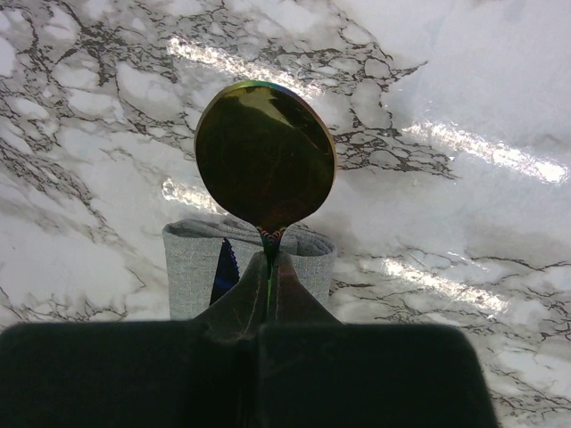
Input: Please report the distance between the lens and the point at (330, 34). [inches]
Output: 6.6 inches
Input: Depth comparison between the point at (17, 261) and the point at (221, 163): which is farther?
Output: The point at (17, 261)
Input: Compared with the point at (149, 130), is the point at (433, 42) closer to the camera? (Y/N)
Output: Y
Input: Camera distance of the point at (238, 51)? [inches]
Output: 6.9 inches
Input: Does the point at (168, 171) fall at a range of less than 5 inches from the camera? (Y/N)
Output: N
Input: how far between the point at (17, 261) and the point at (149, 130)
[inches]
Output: 5.4 inches
